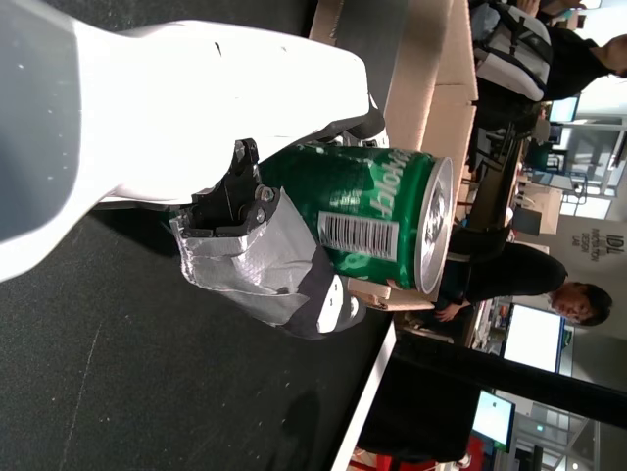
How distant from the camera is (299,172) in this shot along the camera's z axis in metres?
0.15

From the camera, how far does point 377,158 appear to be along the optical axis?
0.14 m

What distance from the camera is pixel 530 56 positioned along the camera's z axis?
4.203 ft

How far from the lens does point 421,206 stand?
128 mm

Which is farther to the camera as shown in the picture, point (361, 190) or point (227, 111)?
point (361, 190)

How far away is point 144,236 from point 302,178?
8.4 cm

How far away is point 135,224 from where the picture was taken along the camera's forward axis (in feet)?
0.57

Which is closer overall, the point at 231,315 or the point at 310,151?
the point at 310,151

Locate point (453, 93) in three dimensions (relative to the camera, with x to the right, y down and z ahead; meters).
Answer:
(0.136, -0.148, 0.402)

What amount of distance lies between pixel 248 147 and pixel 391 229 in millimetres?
57

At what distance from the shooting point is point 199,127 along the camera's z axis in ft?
0.26

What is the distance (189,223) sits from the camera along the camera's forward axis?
4.42 inches

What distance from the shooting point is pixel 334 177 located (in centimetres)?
14.2

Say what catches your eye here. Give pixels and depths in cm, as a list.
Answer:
- upright green can [367, 221]: 13.5 cm

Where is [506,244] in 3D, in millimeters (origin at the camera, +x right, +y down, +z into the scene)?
(766, 40, 1604)

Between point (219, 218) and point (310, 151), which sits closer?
point (219, 218)

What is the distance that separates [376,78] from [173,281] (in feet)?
0.61
